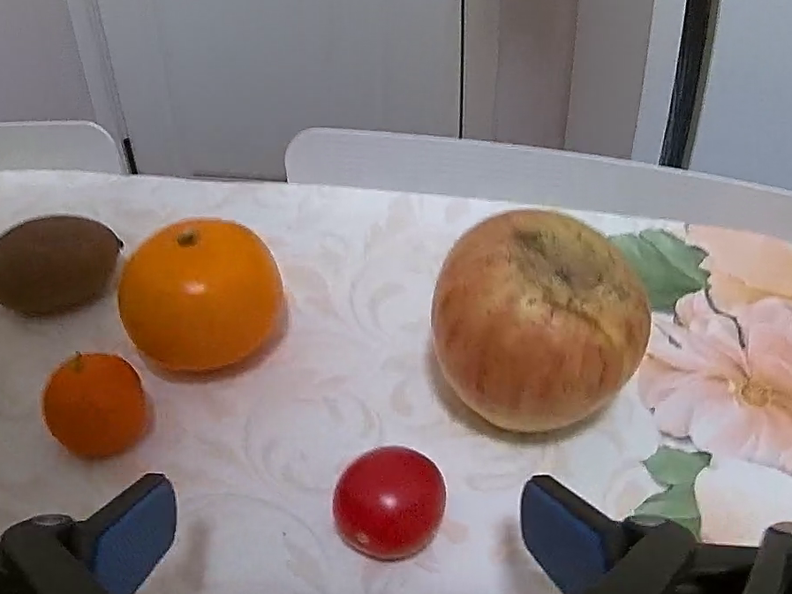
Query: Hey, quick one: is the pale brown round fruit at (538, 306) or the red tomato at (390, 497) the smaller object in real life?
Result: the red tomato
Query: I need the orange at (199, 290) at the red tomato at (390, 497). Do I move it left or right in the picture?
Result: right
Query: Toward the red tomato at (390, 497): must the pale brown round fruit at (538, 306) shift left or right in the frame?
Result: left
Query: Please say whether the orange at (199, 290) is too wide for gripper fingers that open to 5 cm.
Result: yes
